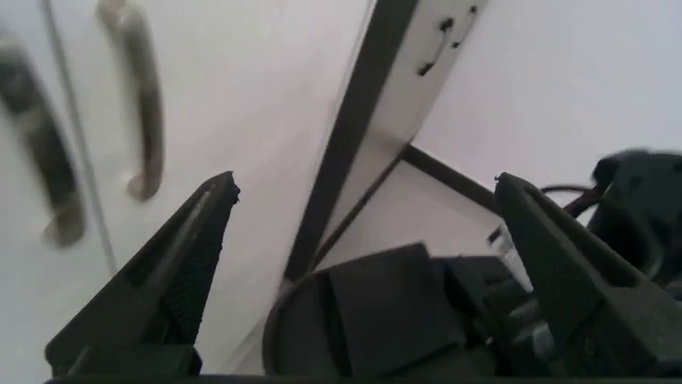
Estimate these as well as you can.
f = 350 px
- pixel (600,277) depth estimate: 8 cm
- pixel (364,334) depth: 23 cm
- which farther pixel (636,330) or pixel (508,127): Pixel (508,127)
- estimated depth of pixel (564,153): 124 cm
- pixel (633,163)/pixel (585,149) closer to camera: Pixel (633,163)
- Euclidean pixel (585,149)–pixel (508,127): 27 cm
- distance pixel (636,330) to pixel (633,163): 16 cm
